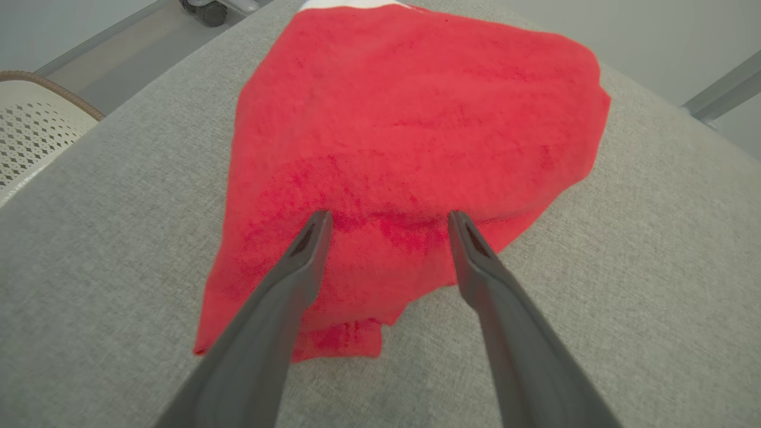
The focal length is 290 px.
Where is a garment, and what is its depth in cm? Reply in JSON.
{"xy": [410, 125], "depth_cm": 11.3}
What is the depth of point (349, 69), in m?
0.12
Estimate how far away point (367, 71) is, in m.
0.12
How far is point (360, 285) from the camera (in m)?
0.10
